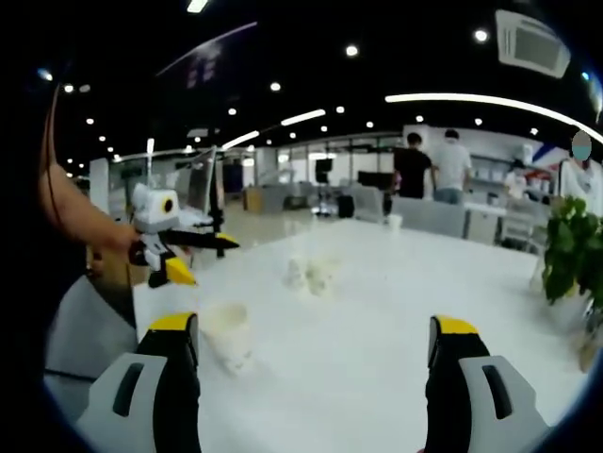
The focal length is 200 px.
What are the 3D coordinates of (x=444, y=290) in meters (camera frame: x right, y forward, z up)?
(0.362, 0.437, -0.165)

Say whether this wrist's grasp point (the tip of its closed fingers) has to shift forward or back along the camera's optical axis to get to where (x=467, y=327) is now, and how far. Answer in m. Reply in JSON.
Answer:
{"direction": "back", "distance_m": 0.054}

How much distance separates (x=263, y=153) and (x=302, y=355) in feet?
20.348

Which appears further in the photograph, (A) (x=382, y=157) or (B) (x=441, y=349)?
(A) (x=382, y=157)

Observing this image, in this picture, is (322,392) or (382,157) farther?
(382,157)

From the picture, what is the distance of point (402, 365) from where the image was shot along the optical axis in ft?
0.792

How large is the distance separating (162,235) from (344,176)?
19.868 feet

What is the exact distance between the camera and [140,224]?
0.230m

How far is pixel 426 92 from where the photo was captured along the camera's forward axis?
243.6 cm

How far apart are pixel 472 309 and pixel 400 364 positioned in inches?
10.31

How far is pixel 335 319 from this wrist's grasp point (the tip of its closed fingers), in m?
0.284

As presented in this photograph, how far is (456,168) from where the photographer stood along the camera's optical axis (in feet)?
5.893

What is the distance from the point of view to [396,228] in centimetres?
93.5

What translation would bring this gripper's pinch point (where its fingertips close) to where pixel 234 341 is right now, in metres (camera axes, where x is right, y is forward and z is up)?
(-0.109, 0.084, -0.086)

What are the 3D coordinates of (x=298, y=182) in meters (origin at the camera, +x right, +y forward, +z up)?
(-0.397, 6.012, 1.443)

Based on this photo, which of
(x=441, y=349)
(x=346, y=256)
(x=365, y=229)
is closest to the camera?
(x=441, y=349)

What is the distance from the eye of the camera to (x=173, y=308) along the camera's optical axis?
37.2cm

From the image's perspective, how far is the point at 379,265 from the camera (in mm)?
620

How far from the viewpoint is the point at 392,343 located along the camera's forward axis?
29.6 centimetres

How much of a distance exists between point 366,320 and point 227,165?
20.739 feet

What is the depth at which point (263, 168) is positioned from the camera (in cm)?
578.4

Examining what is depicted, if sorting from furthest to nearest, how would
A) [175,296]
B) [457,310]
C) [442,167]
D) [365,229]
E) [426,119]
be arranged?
1. [426,119]
2. [442,167]
3. [365,229]
4. [175,296]
5. [457,310]

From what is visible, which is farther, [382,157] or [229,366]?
[382,157]

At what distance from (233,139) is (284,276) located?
6161 mm

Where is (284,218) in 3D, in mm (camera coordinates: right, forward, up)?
(-702, 5147, 288)

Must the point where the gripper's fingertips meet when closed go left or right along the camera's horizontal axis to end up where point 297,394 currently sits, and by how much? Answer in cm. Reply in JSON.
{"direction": "left", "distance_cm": 3.1}

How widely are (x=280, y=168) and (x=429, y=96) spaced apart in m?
4.579
